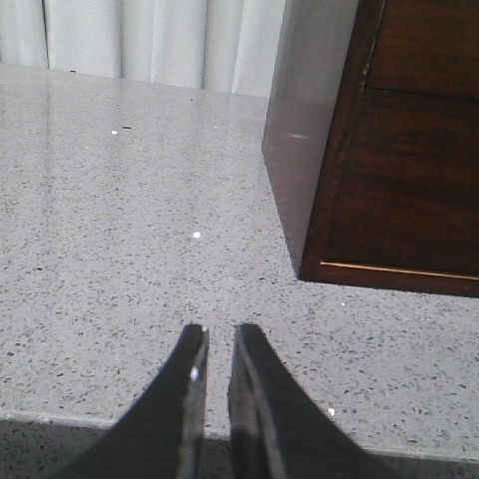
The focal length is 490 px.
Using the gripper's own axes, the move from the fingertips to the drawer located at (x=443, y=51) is eleven centimetres right, six centimetres up and fifteen centimetres forward.
